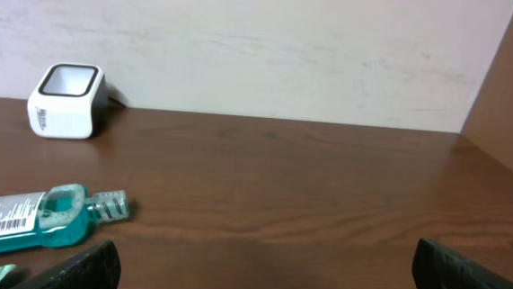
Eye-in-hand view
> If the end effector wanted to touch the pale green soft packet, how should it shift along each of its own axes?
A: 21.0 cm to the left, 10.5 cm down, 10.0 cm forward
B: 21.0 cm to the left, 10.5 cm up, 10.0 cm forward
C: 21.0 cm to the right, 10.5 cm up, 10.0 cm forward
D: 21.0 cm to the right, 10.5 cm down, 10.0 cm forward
A: 21.0 cm to the left, 10.5 cm down, 10.0 cm forward
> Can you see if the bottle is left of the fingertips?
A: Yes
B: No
A: Yes
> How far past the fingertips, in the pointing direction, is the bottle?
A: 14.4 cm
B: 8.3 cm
A: 14.4 cm
